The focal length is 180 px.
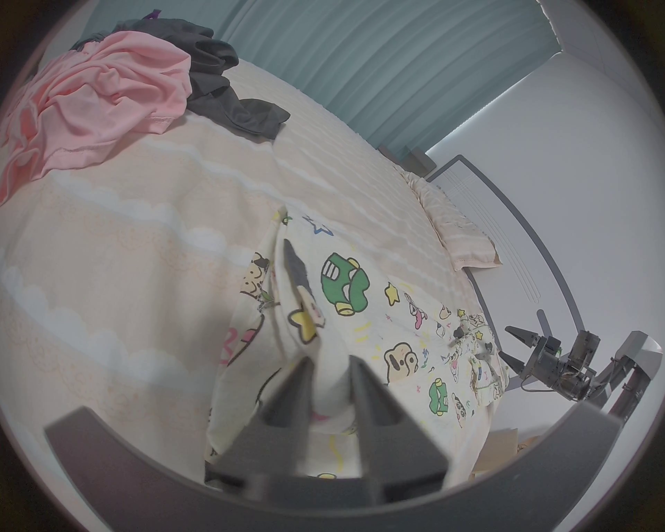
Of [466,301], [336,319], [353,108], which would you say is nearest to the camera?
[336,319]

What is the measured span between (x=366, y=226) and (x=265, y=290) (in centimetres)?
18.6

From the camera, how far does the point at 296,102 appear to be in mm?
459

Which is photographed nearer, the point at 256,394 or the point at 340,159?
the point at 256,394

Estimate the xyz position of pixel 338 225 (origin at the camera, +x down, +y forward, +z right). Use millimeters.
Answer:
(-46, 199, 7)

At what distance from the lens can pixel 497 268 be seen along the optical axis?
2.393 feet

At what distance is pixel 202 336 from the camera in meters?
0.073

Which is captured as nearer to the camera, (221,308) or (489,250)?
(221,308)

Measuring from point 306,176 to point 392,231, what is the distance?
184 millimetres

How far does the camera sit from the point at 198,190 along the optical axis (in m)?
0.107

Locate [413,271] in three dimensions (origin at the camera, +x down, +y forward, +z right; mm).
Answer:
(8, 292, 141)

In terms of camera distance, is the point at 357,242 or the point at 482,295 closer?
the point at 357,242

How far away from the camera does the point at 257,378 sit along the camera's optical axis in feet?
0.261

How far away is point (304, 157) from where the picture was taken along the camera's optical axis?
0.242m

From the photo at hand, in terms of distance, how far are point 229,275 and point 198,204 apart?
5.7 cm

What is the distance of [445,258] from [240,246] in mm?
647

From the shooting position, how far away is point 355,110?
3.419 ft

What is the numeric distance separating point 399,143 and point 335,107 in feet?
2.194

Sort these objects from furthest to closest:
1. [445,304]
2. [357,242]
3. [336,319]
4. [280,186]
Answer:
[445,304] → [357,242] → [280,186] → [336,319]

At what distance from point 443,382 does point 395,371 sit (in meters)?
0.124

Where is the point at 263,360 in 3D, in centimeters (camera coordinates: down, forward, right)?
(5.1, 8.7, -3.7)

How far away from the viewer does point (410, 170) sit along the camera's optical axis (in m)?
1.380

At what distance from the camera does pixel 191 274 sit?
0.272ft
